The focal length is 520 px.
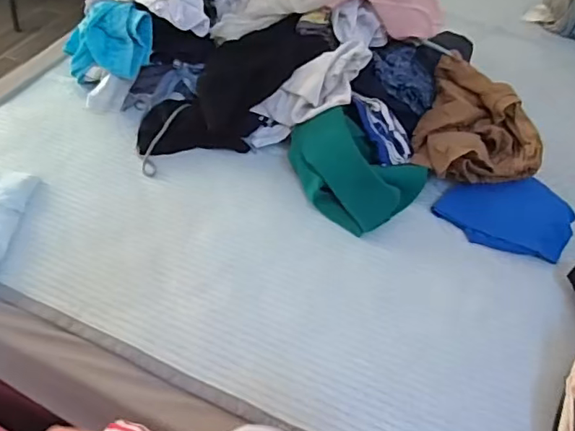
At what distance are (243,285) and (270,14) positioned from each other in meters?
0.435

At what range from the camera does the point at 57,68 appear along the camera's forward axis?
0.939 m

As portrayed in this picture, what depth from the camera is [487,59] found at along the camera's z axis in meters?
1.113

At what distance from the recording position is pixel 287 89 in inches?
31.81

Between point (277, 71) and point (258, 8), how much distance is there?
0.332 ft

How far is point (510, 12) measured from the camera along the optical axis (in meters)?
1.243

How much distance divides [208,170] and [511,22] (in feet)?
2.767

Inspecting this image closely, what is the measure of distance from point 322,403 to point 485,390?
0.179m

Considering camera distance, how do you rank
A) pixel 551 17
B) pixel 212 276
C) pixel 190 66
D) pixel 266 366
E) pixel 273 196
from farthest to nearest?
pixel 551 17
pixel 190 66
pixel 273 196
pixel 212 276
pixel 266 366

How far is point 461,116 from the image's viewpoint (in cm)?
79.0

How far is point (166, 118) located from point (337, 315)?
403 millimetres

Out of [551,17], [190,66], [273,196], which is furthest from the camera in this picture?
[551,17]

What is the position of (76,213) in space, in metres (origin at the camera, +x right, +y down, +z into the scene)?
(-0.294, -0.003, 0.716)

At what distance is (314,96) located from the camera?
2.559 ft

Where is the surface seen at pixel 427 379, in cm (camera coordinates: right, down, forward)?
(15.6, 18.4, 59.8)

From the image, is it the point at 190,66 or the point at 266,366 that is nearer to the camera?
the point at 266,366

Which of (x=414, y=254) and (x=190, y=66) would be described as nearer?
(x=414, y=254)

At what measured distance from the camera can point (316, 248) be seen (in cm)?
71.2

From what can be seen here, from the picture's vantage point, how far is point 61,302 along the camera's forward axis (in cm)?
62.4

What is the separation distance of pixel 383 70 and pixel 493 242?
0.326 meters

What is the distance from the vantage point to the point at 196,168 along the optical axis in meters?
0.804

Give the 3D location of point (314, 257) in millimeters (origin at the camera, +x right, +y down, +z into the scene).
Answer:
(35, 56, 701)
